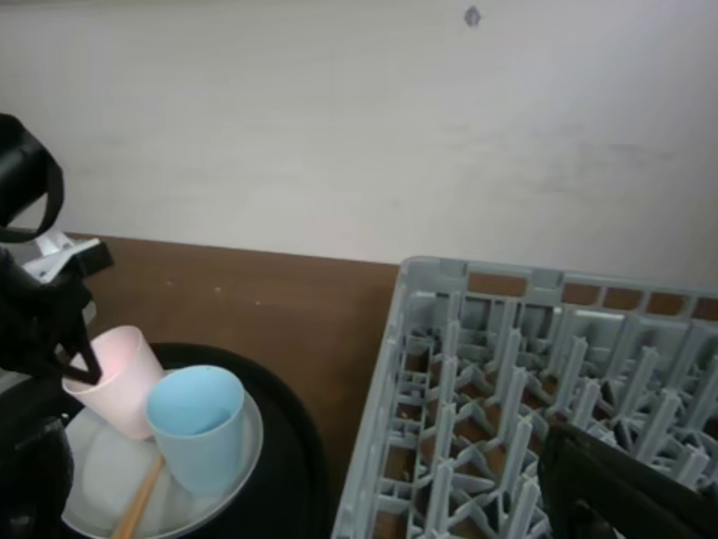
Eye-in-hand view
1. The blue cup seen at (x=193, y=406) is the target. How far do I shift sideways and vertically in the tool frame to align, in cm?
9.2 cm left; 21.2 cm down.
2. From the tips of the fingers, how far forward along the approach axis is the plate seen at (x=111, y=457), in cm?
25.7 cm.
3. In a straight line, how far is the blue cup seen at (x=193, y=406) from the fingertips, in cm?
34.8 cm.
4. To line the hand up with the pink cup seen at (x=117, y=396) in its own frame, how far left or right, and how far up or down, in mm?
154 mm left; 196 mm down.
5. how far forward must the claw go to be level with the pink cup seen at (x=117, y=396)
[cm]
25.3 cm.
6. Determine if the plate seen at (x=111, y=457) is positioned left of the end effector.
Yes.
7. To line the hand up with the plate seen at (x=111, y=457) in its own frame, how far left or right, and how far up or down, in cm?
17.2 cm left; 26.9 cm down.
